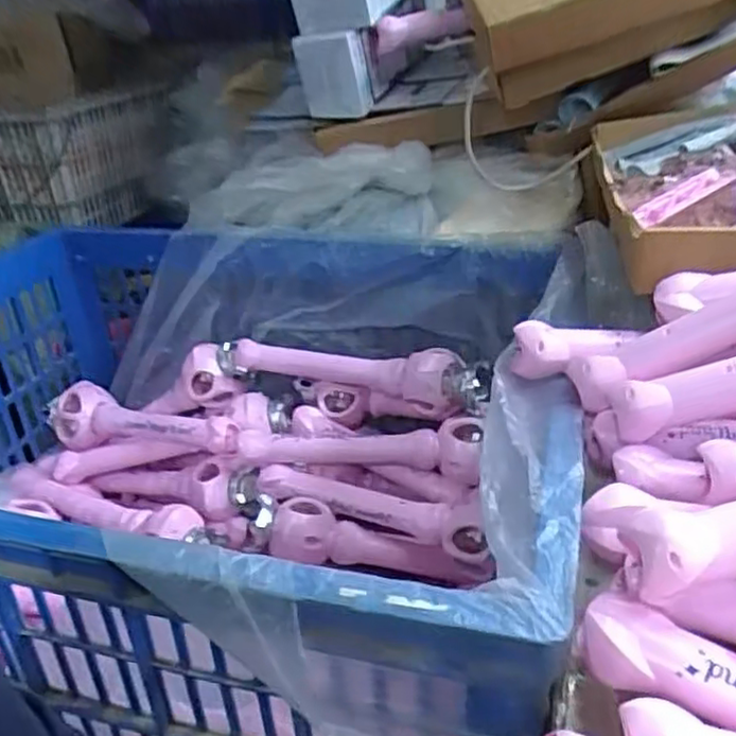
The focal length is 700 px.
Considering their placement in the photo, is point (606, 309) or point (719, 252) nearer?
point (719, 252)

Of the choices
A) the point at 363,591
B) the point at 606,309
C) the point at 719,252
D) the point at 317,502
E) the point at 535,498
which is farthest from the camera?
the point at 317,502

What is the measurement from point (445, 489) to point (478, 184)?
39.3 cm

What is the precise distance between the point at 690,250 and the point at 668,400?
0.135m

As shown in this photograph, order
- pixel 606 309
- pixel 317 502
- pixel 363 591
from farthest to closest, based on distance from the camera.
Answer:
pixel 317 502 → pixel 606 309 → pixel 363 591

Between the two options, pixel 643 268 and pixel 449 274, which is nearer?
pixel 643 268

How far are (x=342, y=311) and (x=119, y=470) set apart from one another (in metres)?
0.408

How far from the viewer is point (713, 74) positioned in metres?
0.745

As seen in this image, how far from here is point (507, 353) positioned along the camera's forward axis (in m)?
0.621

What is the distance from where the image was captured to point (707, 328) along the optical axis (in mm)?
499

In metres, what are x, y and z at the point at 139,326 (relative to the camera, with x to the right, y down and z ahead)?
(-0.360, -0.066, 1.108)

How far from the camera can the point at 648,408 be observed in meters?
0.484

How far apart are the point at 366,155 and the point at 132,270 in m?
0.417

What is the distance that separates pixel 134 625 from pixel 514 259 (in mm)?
579

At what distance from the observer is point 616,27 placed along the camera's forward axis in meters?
0.657

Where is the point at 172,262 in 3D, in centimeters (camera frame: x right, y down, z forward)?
(-28.4, -15.3, 102.0)

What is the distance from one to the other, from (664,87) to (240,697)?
736 millimetres

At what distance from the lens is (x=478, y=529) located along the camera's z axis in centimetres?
78.3

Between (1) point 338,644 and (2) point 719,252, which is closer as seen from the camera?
(1) point 338,644

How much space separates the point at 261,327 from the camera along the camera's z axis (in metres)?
1.018

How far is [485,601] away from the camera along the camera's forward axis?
1.271 ft

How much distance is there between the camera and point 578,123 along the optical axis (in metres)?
0.891

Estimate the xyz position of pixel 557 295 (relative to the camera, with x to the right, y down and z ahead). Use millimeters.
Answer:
(185, -71, 684)
